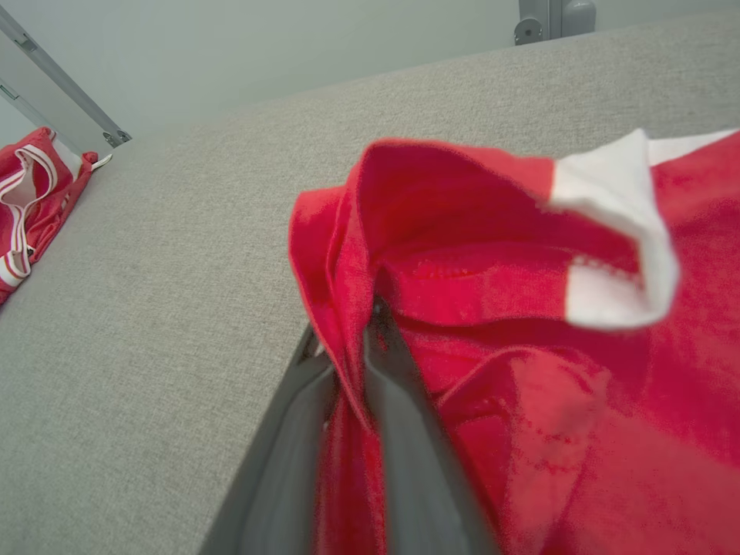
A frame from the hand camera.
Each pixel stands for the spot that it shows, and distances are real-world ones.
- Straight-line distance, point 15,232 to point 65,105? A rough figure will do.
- ~61 cm
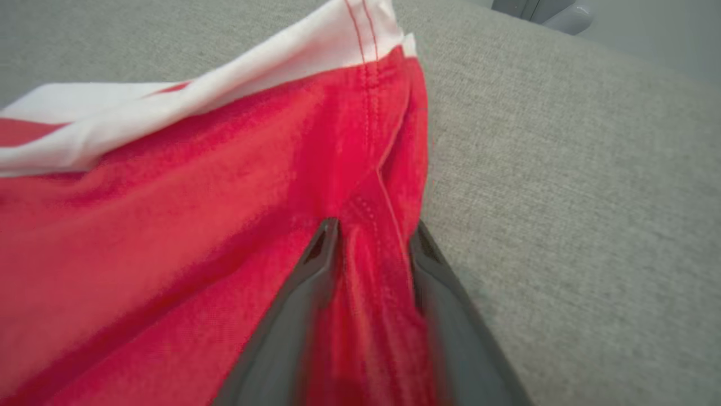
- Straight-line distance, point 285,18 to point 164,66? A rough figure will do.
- ~7 cm
